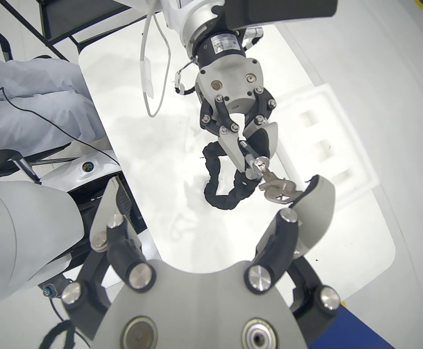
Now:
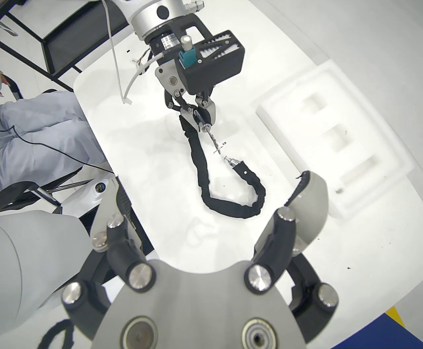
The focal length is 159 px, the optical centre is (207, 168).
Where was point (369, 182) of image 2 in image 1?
[342, 190]
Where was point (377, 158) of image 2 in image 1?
[351, 171]
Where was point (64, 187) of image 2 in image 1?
[46, 162]
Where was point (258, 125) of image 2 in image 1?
hidden
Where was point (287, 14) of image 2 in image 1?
[290, 28]
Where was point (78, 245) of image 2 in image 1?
[70, 220]
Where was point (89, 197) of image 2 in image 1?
[74, 175]
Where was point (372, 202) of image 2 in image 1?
[342, 207]
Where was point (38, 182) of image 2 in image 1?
[22, 152]
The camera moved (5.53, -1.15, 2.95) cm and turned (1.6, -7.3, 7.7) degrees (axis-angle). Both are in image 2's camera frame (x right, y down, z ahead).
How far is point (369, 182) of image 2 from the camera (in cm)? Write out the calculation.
In image 1: (342, 190)
Lens distortion: too large to triangulate
Depth by eye ≈ 30.8 cm
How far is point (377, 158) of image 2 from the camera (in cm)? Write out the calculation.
In image 1: (351, 171)
Lens distortion: too large to triangulate
Depth by eye ≈ 31.1 cm
